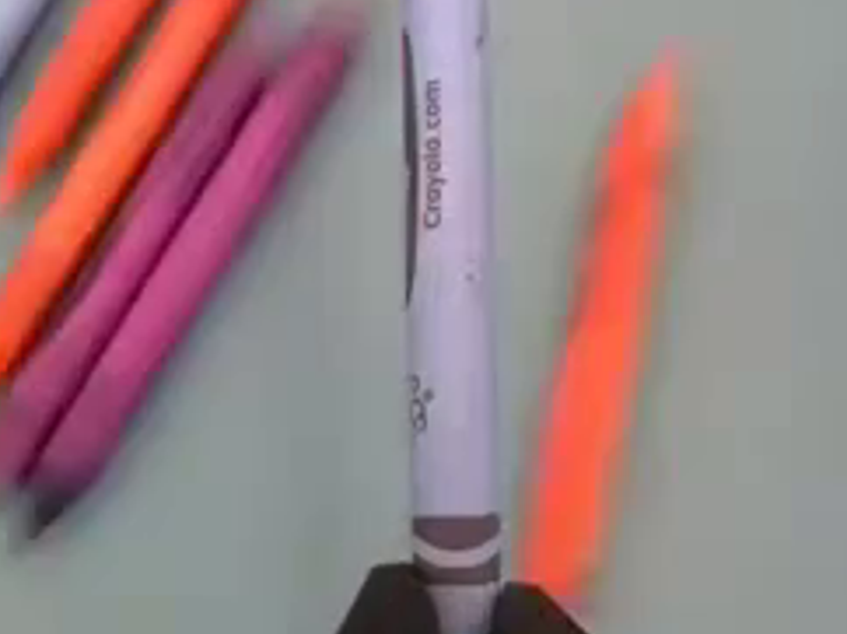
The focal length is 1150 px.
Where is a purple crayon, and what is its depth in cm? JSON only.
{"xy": [309, 75], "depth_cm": 17.3}
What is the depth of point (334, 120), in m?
0.17
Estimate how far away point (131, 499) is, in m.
0.17
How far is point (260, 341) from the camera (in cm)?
17.1
